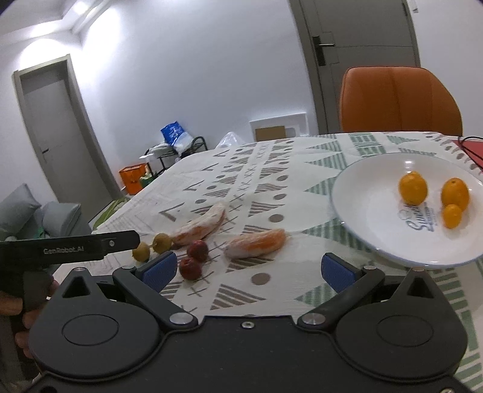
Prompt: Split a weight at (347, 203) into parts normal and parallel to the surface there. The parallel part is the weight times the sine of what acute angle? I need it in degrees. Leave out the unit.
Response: 45

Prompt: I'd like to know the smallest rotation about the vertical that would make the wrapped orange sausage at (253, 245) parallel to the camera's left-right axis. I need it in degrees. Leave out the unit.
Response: 3

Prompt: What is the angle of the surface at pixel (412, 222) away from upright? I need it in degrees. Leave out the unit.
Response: 90

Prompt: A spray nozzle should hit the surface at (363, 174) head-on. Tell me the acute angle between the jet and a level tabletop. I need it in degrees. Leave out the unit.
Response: 50

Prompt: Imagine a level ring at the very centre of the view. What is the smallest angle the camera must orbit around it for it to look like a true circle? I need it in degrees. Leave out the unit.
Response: 61

